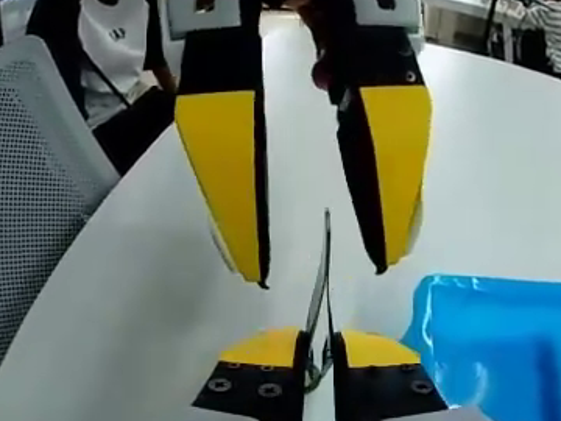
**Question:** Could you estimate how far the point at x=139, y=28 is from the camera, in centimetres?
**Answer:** About 69.9cm.

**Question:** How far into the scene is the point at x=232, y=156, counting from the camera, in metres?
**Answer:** About 0.076m.

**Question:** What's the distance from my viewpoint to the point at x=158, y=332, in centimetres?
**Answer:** About 17.5cm.

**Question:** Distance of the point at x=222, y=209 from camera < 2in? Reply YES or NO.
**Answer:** NO.

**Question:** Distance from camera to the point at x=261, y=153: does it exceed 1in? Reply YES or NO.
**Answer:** YES.

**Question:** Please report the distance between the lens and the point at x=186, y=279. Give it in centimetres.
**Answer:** About 20.3cm.

